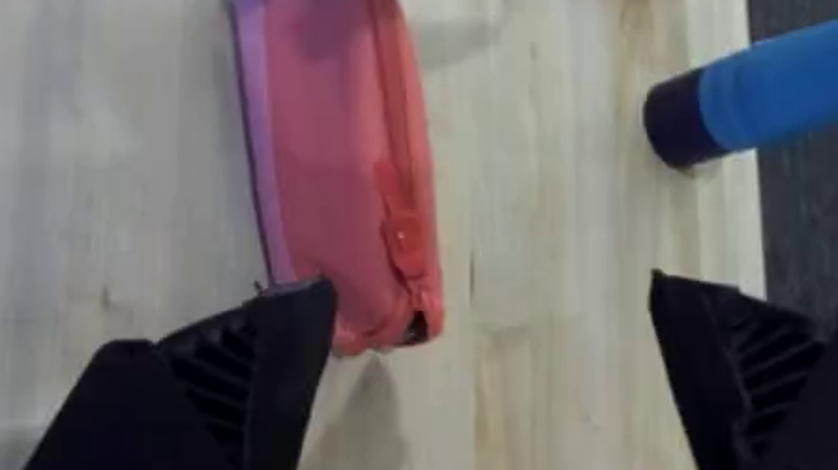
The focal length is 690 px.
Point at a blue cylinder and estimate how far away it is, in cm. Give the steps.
Location: (801, 79)
Edge pixels: (777, 35), (808, 129)
Size in pixels = √((808 − 777)² + (129 − 35)²) = 99 px
True size ≈ 6.9 cm
Distance from the camera = focal length × true size ÷ size in pixels = 690 × 6.9 ÷ 99 = 48.1 cm
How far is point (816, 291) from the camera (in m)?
2.210
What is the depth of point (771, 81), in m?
0.469
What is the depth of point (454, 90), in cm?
46.0
